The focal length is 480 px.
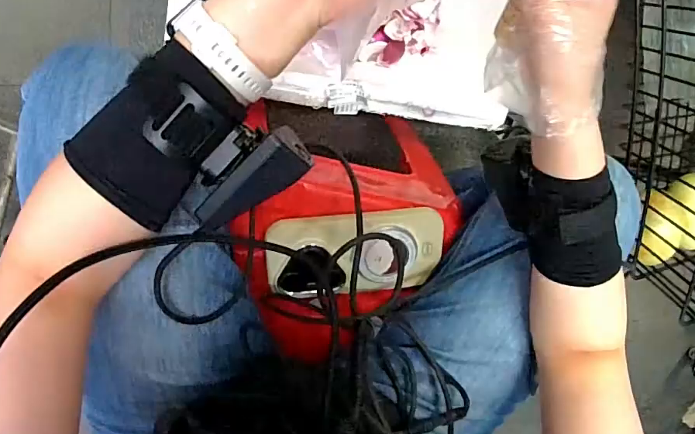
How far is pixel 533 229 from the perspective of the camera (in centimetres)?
32.8

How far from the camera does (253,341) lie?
1.272 ft

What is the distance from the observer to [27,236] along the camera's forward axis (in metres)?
0.223

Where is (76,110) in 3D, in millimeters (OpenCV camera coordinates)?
(-169, -64, 257)

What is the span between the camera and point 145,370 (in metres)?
0.335

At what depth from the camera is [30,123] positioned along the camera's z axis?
0.860 feet

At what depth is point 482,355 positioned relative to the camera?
15.86 inches

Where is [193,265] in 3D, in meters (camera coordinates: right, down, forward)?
(-0.113, 0.038, 0.338)

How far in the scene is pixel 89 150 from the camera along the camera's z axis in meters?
0.223

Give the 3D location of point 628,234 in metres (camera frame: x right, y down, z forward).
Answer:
(0.256, 0.023, 0.379)

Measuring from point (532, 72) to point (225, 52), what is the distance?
0.168m

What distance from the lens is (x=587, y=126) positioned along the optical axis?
25.5 cm

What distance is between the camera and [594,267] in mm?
303
